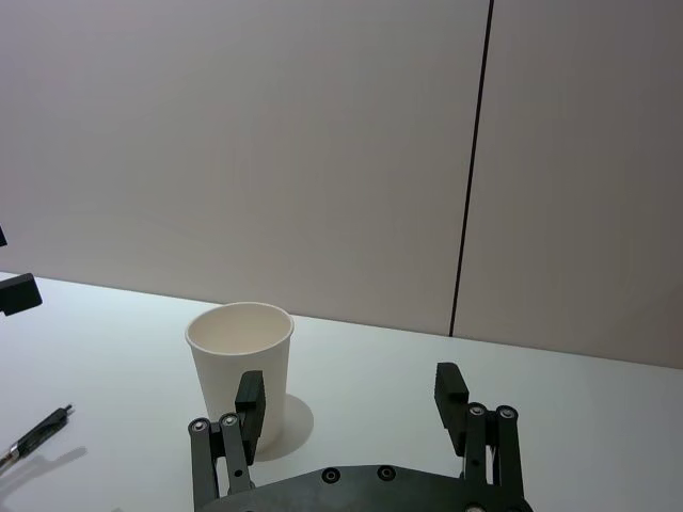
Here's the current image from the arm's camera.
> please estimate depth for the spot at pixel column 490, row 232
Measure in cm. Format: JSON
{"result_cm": 49.4}
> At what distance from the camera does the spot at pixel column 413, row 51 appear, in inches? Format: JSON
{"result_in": 17.6}
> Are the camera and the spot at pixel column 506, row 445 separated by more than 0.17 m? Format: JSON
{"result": false}
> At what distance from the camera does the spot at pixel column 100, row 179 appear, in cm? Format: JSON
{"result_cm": 60.1}
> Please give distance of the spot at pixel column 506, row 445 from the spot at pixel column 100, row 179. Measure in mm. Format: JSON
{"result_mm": 638}
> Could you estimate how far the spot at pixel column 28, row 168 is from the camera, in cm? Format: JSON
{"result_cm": 62.2}
